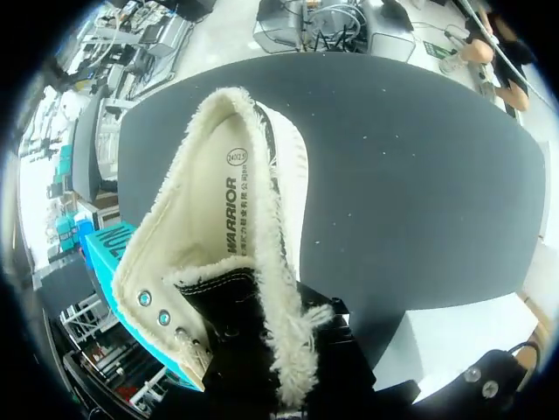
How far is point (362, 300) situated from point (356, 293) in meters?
0.018

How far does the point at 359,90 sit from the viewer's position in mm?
187

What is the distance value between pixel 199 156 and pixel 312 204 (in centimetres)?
16.4

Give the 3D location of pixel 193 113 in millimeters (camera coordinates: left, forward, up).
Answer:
(169, 255, 184)

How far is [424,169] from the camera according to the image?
189 mm

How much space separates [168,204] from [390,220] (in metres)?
0.241

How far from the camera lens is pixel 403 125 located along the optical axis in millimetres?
183

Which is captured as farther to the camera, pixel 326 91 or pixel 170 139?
pixel 170 139

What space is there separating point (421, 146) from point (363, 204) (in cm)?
11.6

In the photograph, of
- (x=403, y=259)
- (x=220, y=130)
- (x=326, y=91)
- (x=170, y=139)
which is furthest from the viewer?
(x=170, y=139)

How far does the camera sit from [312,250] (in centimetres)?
25.7

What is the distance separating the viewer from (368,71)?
0.175 m

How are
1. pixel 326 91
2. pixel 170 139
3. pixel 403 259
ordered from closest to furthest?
pixel 326 91
pixel 403 259
pixel 170 139

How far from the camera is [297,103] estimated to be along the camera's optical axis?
8.38 inches

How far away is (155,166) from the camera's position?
12.05 inches

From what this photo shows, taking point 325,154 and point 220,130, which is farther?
point 325,154

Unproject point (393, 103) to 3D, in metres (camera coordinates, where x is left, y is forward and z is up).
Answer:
(-0.136, 0.179, 0.150)

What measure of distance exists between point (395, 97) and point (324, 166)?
143 mm

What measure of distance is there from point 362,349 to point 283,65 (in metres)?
0.515

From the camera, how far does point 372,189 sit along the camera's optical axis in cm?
21.6

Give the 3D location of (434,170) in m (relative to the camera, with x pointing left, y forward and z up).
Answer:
(-0.194, 0.185, 0.064)

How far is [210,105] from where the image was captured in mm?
93

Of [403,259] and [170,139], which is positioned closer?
[403,259]
